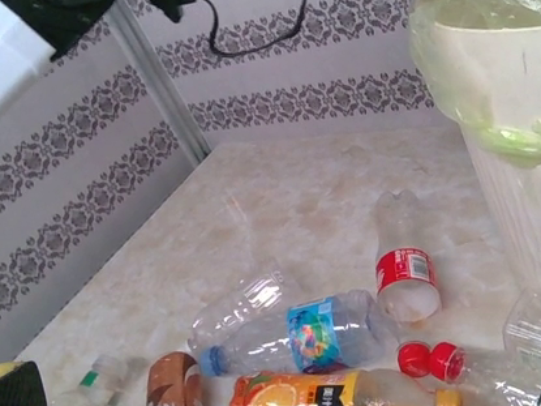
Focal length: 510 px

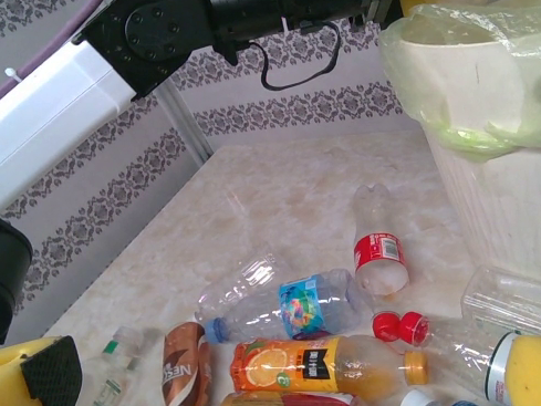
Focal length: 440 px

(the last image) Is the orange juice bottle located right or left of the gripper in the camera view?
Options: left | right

right

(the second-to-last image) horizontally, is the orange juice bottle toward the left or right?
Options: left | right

right

